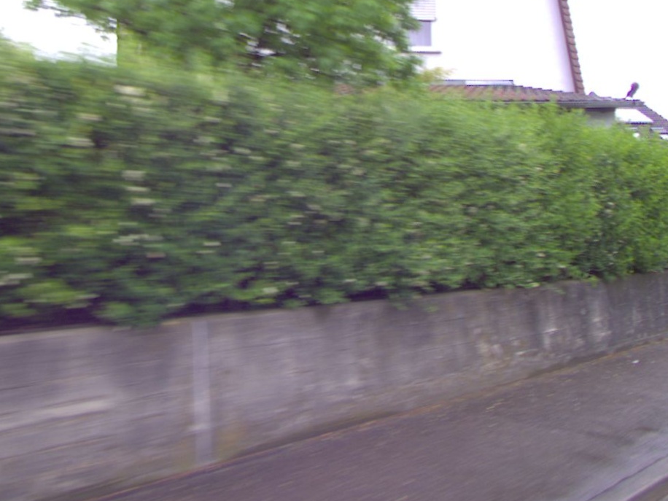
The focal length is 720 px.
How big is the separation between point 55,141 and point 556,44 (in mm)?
14816

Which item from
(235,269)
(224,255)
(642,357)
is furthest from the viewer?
(642,357)

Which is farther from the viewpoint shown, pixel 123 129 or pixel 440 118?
pixel 440 118

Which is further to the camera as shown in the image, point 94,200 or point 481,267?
point 481,267

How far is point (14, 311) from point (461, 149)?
3813 millimetres

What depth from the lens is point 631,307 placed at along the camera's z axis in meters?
9.43

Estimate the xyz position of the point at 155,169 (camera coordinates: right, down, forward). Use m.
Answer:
(-0.99, -0.43, 3.93)

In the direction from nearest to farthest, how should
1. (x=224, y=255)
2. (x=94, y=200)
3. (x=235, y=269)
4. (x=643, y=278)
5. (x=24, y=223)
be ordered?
(x=24, y=223) → (x=94, y=200) → (x=224, y=255) → (x=235, y=269) → (x=643, y=278)

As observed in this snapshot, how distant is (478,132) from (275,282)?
2468mm

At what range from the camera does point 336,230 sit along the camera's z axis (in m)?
5.24

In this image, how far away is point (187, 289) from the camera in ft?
13.7

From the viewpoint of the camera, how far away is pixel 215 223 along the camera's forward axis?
4206mm

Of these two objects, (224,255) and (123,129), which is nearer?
(123,129)

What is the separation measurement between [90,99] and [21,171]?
1.82ft

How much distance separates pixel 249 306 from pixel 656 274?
7.03m

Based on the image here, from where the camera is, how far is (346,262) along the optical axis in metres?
5.15

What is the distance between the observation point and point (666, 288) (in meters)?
10.3

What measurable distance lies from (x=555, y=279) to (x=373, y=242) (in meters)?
3.24

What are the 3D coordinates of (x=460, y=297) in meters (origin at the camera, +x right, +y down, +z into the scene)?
(1.04, 0.39, 6.52)

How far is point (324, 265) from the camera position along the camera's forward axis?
5058 mm

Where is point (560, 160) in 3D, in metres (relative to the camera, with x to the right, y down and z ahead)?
(2.13, -0.84, 7.46)

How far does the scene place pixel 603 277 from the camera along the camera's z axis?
880cm

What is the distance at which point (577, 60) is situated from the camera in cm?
1644
